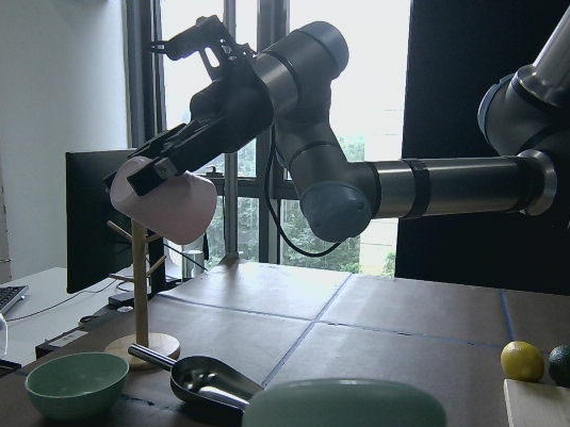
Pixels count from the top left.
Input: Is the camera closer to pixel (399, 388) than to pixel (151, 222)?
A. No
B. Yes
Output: B.
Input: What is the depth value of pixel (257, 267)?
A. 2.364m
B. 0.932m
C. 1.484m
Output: C.
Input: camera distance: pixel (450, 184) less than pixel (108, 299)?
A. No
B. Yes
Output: B.
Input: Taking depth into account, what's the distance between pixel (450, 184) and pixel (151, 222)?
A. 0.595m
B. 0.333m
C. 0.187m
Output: B.
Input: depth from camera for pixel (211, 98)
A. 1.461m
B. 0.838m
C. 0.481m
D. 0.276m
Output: C.
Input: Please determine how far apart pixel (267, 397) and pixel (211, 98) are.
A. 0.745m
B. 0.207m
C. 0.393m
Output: C.
